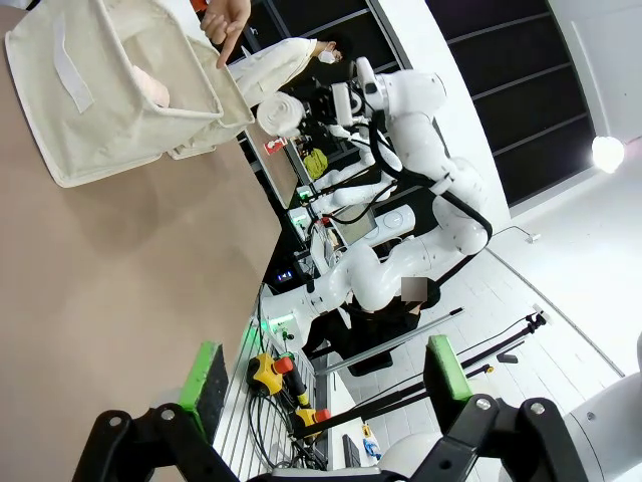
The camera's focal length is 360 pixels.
From the camera, how far is the basket at (100, 111)? -> around 0.28 m
Tell me: point (506, 313) or point (564, 100), which is nearer the camera? -> point (506, 313)
Which is more close to camera, point (88, 147) or point (406, 28)? -> point (88, 147)
Between the basket at (100, 111) and point (406, 28), how far is it? -> around 4.48 m
At what distance from the camera does point (569, 34) appear? -> around 3.49 m
camera to point (507, 174) distance pls -> around 4.34 m
